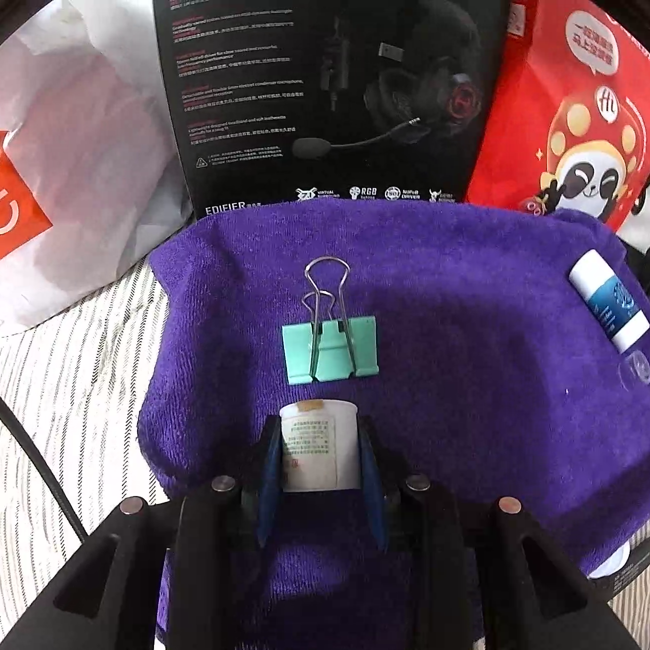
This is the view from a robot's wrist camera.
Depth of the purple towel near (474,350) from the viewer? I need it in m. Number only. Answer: 0.147
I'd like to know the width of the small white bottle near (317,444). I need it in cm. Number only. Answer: 2.6
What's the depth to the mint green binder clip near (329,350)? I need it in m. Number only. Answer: 0.131
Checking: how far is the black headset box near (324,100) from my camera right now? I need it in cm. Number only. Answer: 13.5
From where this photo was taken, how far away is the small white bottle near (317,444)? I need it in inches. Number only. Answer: 3.8
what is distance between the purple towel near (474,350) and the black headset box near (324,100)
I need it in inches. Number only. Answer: 6.5
